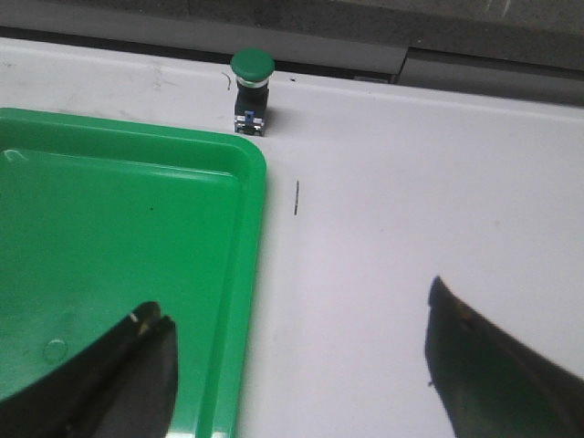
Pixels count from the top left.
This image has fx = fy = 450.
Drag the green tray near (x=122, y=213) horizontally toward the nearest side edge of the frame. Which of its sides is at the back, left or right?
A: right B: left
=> A
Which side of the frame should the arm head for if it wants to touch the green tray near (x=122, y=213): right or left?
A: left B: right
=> A
